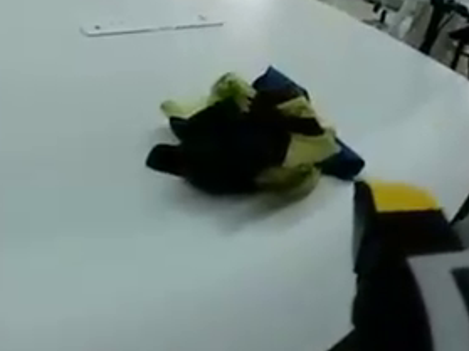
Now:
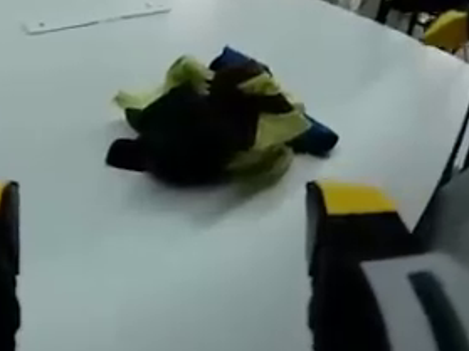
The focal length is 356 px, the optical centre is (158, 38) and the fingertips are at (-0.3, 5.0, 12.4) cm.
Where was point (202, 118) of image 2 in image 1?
[240, 132]
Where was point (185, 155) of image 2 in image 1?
[221, 165]
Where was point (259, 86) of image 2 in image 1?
[295, 108]
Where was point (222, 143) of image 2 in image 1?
[256, 157]
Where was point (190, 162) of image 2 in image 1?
[225, 172]
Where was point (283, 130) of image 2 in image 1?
[313, 151]
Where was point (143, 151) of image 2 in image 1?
[181, 158]
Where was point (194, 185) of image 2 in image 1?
[226, 194]
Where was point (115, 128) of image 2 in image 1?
[158, 133]
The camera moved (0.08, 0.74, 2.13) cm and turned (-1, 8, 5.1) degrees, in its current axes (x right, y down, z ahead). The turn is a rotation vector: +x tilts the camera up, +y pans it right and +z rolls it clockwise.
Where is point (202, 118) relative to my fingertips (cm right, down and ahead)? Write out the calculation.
In image 1: (240, 132)
Lens distortion: small
With the camera's turn undone = (240, 132) rotated by (1, -8, -5.1) degrees = (196, 118)
Disparity in x = 196 - 202 = -6 px, too small to triangulate
Depth by eye ≈ 29.3 cm
Right of the camera ≈ 3.7 cm
Down from the camera ≈ 6.8 cm
From the fingertips = (right, down, depth) - fingertips = (3.7, 6.8, 29.3) - (-0.3, 5.0, 12.4) = (4.0, 1.8, 16.9) cm
Between the fingers? no
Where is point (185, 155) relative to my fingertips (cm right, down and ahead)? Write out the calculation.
In image 1: (221, 165)
Lens distortion: small
With the camera's turn undone = (221, 165) rotated by (1, -8, -5.1) degrees = (181, 152)
Disparity in x = 181 - 185 = -4 px, too small to triangulate
Depth by eye ≈ 29.7 cm
Right of the camera ≈ 2.4 cm
Down from the camera ≈ 10.2 cm
From the fingertips = (right, down, depth) - fingertips = (2.4, 10.2, 29.7) - (-0.3, 5.0, 12.4) = (2.7, 5.2, 17.3) cm
Between the fingers? no
